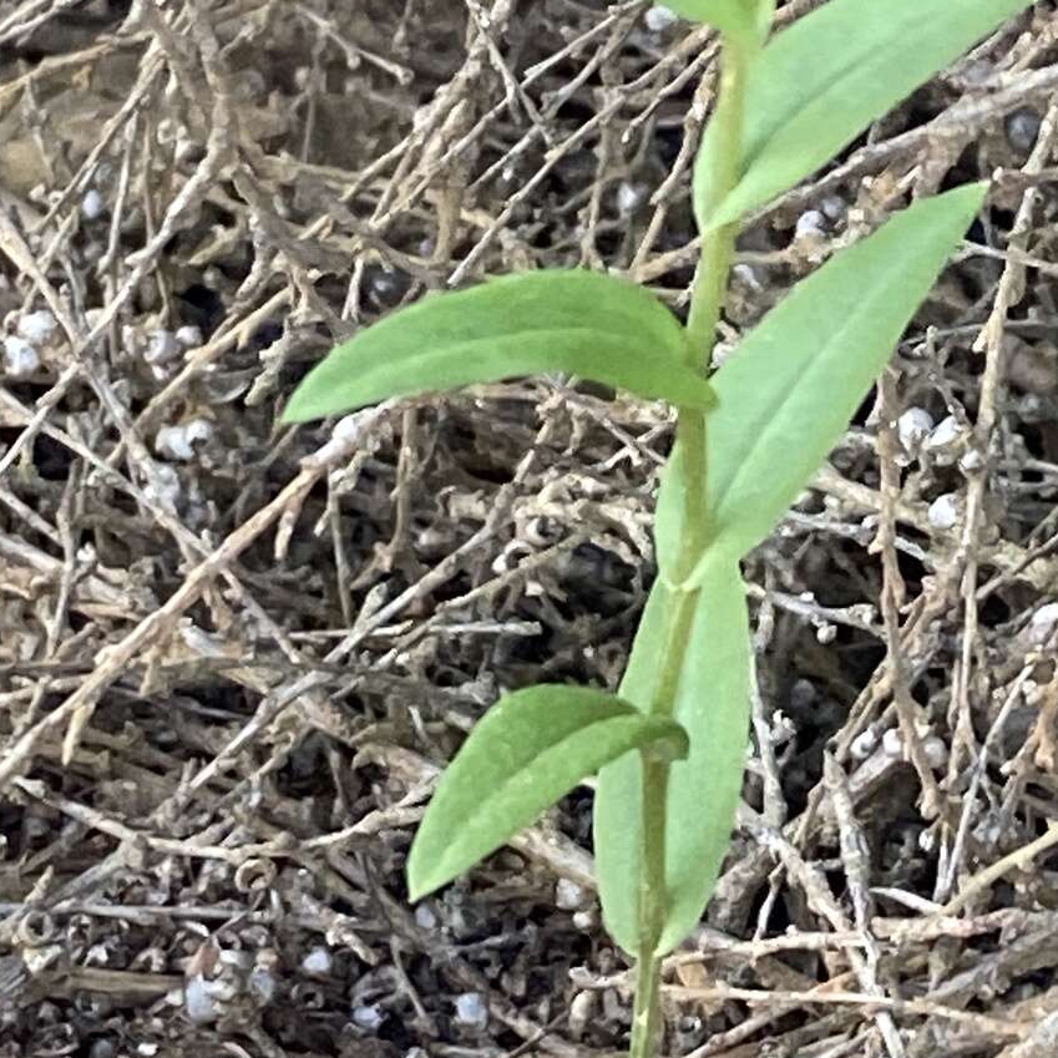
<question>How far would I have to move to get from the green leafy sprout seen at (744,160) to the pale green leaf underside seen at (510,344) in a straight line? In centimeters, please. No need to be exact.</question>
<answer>2 centimeters</answer>
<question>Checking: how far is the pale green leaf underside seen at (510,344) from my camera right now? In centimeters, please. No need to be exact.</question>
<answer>26 centimeters</answer>
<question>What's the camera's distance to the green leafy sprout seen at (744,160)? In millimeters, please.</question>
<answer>264 millimeters</answer>
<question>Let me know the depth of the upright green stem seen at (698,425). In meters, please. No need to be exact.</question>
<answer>0.27 meters</answer>
